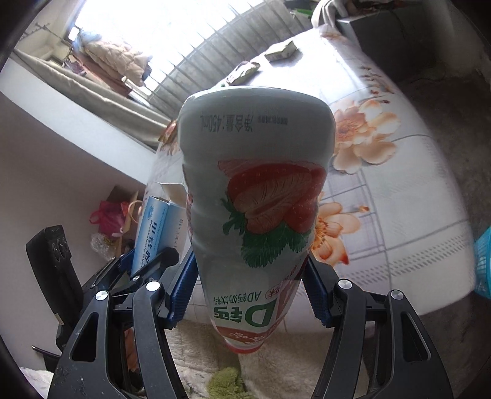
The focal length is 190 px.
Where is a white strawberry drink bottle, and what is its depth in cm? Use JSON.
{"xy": [256, 149], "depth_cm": 6.0}
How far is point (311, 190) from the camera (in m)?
0.071
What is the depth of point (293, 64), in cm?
30.9
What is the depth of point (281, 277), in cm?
8.1
